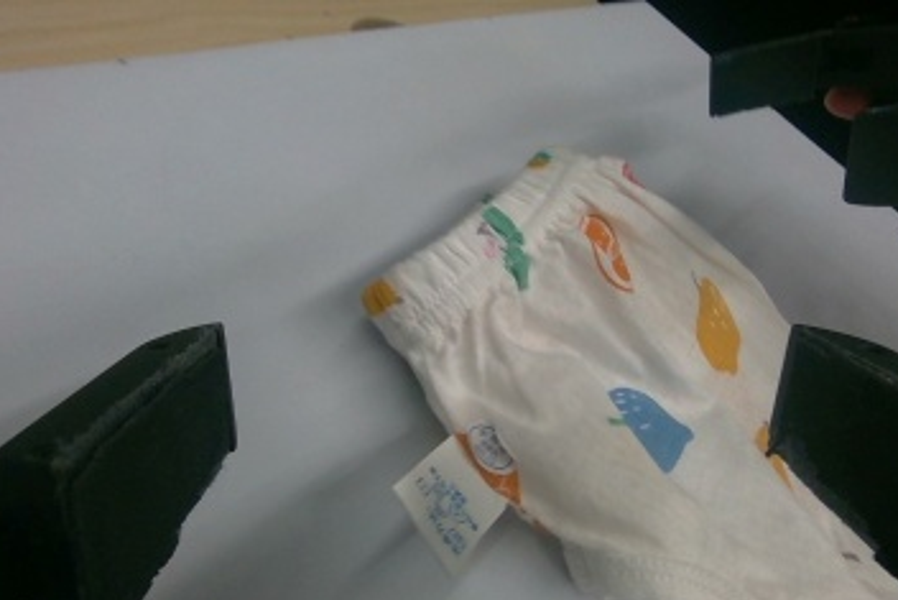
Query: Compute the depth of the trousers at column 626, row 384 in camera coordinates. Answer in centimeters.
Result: Roughly 16.1 centimeters.
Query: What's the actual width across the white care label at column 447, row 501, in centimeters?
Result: I'd say 2.0 centimeters.
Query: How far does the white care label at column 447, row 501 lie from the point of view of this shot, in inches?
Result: The camera is 5.0 inches from the white care label at column 447, row 501.
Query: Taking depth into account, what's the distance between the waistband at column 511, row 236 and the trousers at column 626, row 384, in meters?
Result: Around 0.055 meters, point to point.
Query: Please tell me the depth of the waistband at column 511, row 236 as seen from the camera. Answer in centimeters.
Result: That's 15.6 centimeters.
